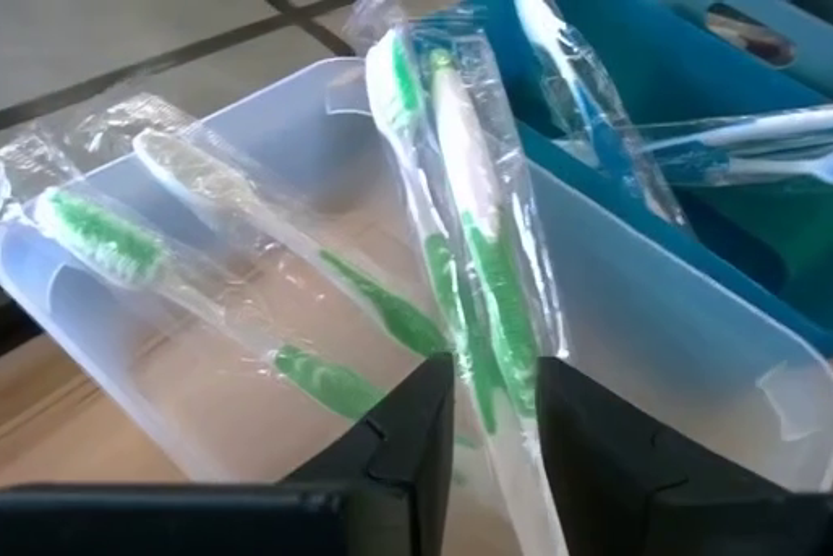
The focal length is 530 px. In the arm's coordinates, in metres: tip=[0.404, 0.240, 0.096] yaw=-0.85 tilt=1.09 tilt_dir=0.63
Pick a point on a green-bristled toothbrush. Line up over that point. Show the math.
Green-bristled toothbrush: at (391, 78)
Going straight down, the gripper lands at: (453, 478)
Gap right in the image ≈ -0.030 m
Gap up in the image ≈ 0.097 m
Image right, in the arm's axes = (cos(yaw), sin(yaw)) = (cos(-0.85), sin(-0.85)) = (0.660, -0.751)
Image up, in the arm's axes = (-sin(yaw), cos(yaw)) = (0.751, 0.660)
Move = gap right × image right + gap up × image up = -0.030 × (0.660, -0.751) + 0.097 × (0.751, 0.660) = (0.053, 0.087) m
New position = tip + move = (0.404, 0.240) + (0.053, 0.087) = (0.457, 0.327) m
Distance to move = √(0.053² + 0.087²) = 0.102 m
Lined up before moving (within 0.02 m)? 0.102 ≥ 0.02, so no
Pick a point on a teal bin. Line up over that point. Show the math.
Teal bin: at (806, 250)
Going straight down, the gripper lands at: (453, 478)
Gap right in the image ≈ 0.169 m
Gap up in the image ≈ 0.121 m
Image right, in the arm's axes = (cos(yaw), sin(yaw)) = (cos(-0.85), sin(-0.85)) = (0.660, -0.751)
Image up, in the arm's axes = (-sin(yaw), cos(yaw)) = (0.751, 0.660)
Move = gap right × image right + gap up × image up = 0.169 × (0.660, -0.751) + 0.121 × (0.751, 0.660) = (0.202, -0.047) m
New position = tip + move = (0.404, 0.240) + (0.202, -0.047) = (0.606, 0.193) m
Distance to move = √(0.202² + (-0.047)²) = 0.207 m
Lined up before moving (within 0.02 m)? 0.207 ≥ 0.02, so no
